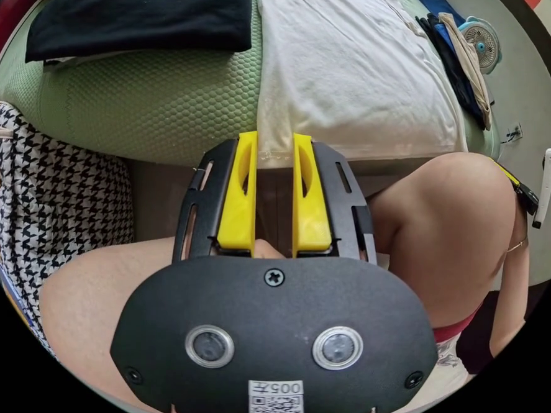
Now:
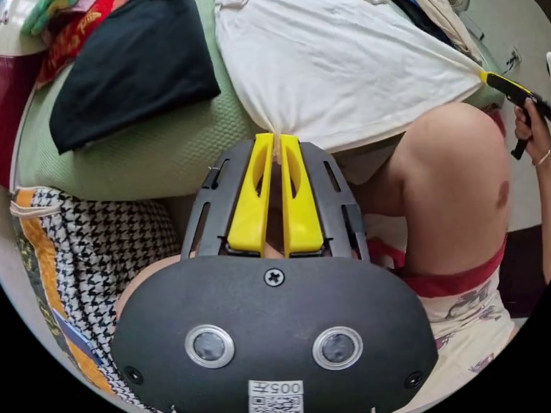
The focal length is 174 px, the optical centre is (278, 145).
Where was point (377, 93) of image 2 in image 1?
[408, 118]
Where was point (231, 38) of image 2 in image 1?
[275, 1]
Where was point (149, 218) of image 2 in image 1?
[106, 176]
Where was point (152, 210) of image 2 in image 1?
[112, 168]
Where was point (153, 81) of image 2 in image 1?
[170, 5]
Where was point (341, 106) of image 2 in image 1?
[374, 117]
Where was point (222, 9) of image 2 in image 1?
out of view
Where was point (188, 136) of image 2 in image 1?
[187, 88]
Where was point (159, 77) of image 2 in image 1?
[180, 3]
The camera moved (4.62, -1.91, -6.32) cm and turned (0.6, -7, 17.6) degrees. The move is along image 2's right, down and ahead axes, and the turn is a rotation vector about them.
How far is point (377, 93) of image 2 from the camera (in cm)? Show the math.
Same point in image 1: (408, 118)
Lens distortion: too large to triangulate
Estimated depth ≈ 29.6 cm
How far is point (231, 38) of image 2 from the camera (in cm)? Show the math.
Same point in image 1: (275, 1)
Lens distortion: too large to triangulate
Estimated depth ≈ 31.3 cm
